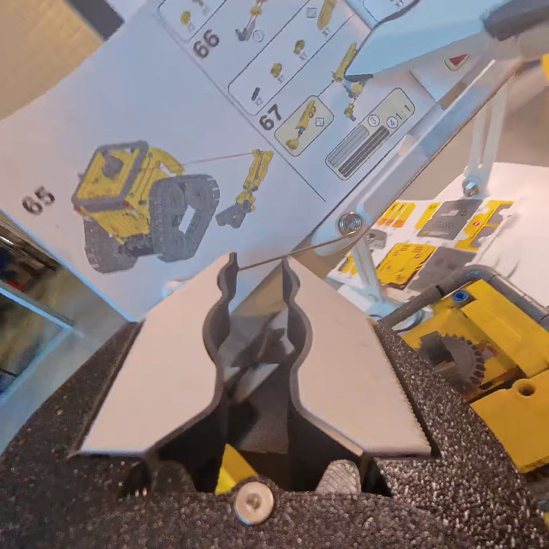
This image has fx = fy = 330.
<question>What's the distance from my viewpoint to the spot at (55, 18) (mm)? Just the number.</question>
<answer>150</answer>
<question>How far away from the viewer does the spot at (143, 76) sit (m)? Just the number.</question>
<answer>0.149</answer>
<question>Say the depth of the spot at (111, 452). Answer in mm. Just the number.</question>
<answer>60</answer>
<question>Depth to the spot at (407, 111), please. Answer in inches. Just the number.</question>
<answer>6.6</answer>
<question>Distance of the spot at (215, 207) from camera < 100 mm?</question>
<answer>no</answer>
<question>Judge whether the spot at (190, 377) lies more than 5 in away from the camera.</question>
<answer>no</answer>
